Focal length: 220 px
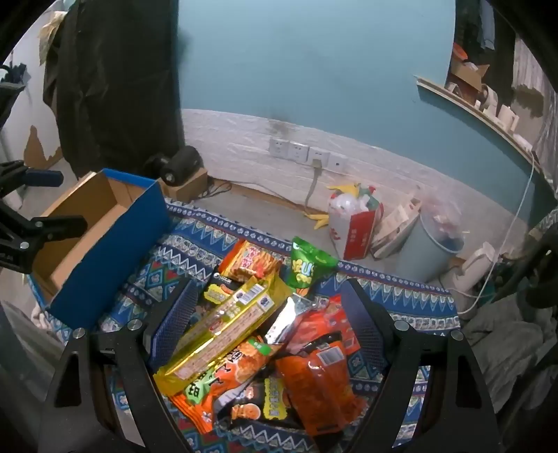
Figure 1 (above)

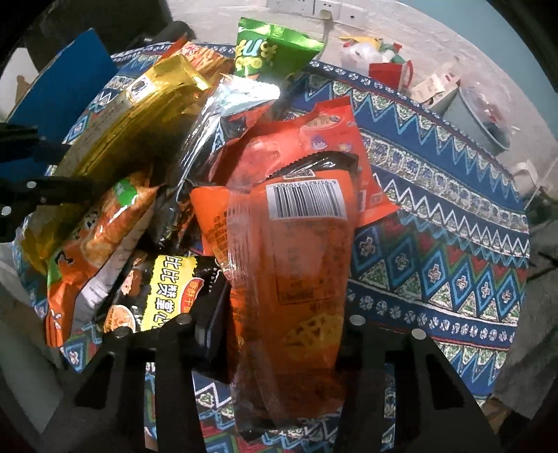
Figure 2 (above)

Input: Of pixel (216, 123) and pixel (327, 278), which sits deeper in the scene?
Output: Looks like pixel (216, 123).
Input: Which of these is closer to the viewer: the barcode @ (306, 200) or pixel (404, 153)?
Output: Should be the barcode @ (306, 200).
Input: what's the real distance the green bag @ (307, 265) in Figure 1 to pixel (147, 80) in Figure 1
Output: Roughly 936 millimeters in a straight line.
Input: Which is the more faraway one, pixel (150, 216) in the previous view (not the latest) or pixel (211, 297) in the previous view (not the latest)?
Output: Pixel (150, 216) in the previous view (not the latest).
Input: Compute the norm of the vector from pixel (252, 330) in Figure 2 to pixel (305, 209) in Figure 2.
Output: About 51 millimeters.
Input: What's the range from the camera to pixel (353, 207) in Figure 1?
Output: It's roughly 694 millimeters from the lens.
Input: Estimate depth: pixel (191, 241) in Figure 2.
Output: 155 millimeters.
